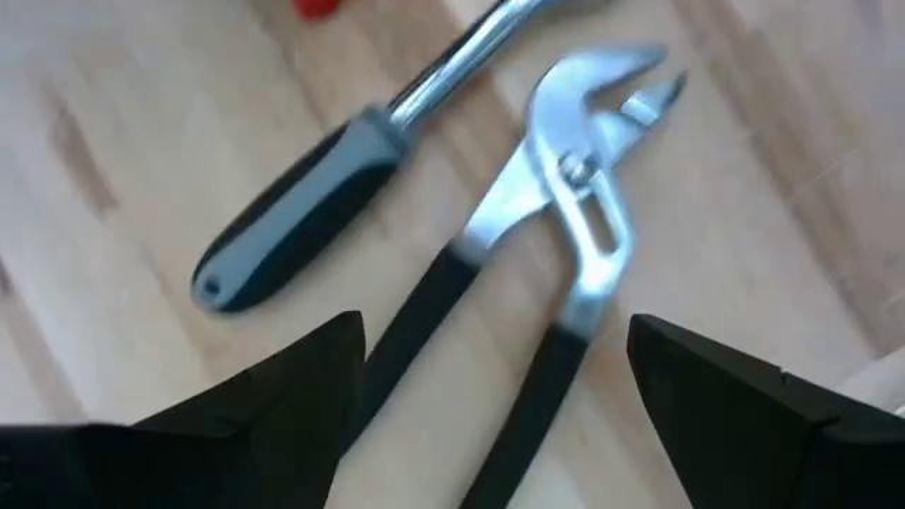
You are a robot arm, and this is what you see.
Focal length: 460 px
Along the gripper's pointing direction, the pliers near [597, 275] lies ahead of the fingertips by 0.039 m.
With respect to the fingers, the pliers near [597, 275] is located on the right.
